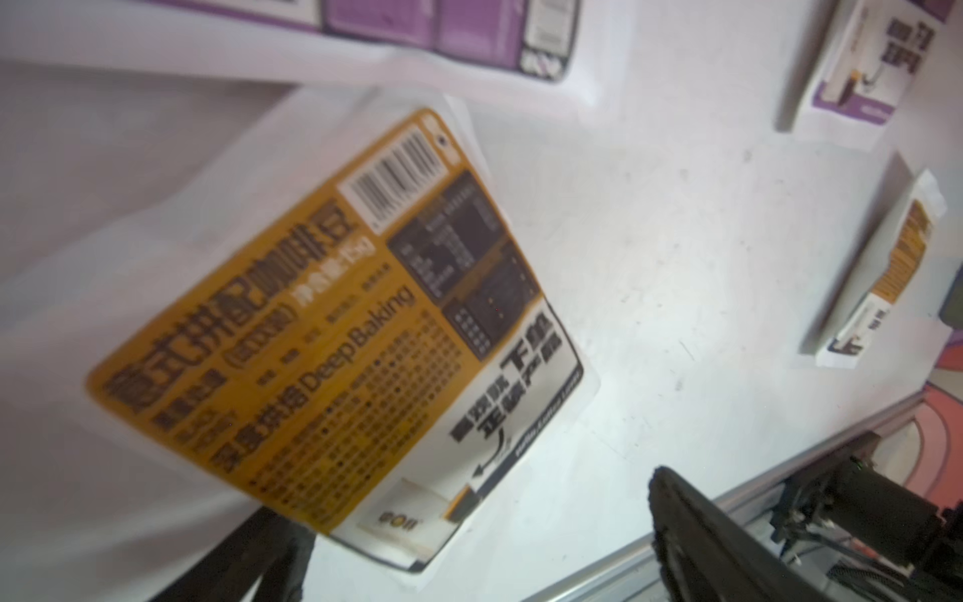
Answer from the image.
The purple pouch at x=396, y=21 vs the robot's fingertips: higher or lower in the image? higher
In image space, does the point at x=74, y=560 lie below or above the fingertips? below
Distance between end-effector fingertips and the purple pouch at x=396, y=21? approx. 10.4 cm
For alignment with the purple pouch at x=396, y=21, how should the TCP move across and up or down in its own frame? left: 1.6 cm; up: 10.2 cm
